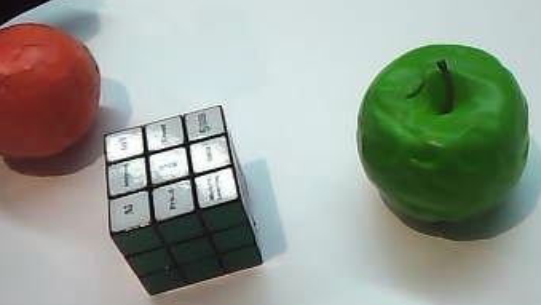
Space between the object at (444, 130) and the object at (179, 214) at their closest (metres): 0.054 m
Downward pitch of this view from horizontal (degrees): 53 deg
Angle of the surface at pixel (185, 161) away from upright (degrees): 89 deg
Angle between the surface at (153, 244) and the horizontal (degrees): 88 deg
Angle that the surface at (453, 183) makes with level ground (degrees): 76 deg
